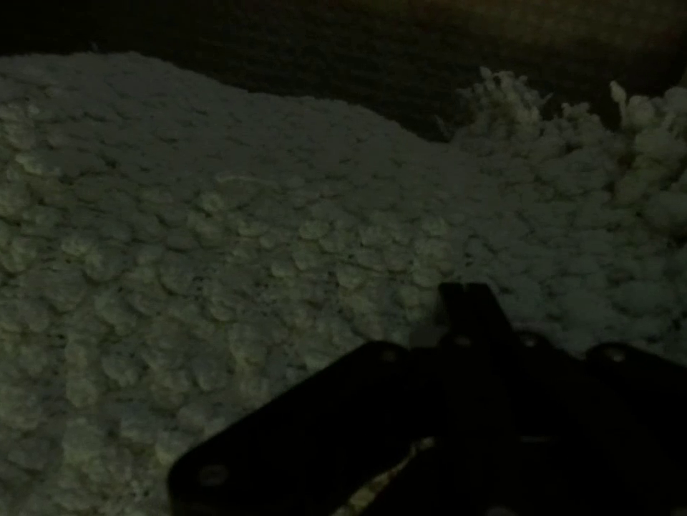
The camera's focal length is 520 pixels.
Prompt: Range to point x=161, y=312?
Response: Its depth is about 0.153 m.

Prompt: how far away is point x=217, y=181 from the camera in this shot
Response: It's 0.197 m away.

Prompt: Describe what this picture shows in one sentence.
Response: In a very dim scene, a dark gripper is positioned over a whitish, bumpy-textured cloth, with a dark brownish background behind it.

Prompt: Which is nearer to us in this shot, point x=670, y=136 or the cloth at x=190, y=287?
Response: The cloth at x=190, y=287 is nearer.

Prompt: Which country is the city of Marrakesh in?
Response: Marrakesh is in Morocco.

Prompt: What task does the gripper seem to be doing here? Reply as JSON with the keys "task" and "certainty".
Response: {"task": "reaching toward or handling a whitish textured cloth", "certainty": "low"}

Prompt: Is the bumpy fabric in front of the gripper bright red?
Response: No, the bumpy fabric is a whitish colour, though it looks greyish in the dim light.

